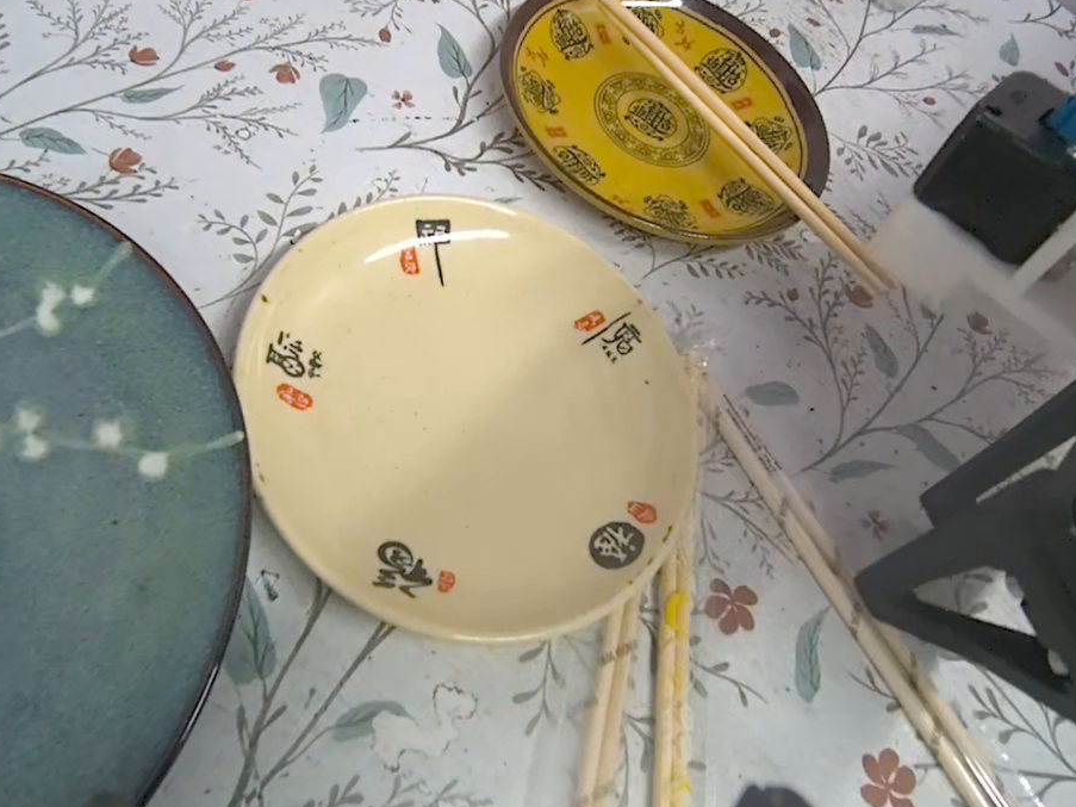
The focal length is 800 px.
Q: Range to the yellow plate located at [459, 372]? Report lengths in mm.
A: ~269 millimeters
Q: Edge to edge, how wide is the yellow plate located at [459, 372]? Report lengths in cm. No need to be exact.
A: ~15 centimeters
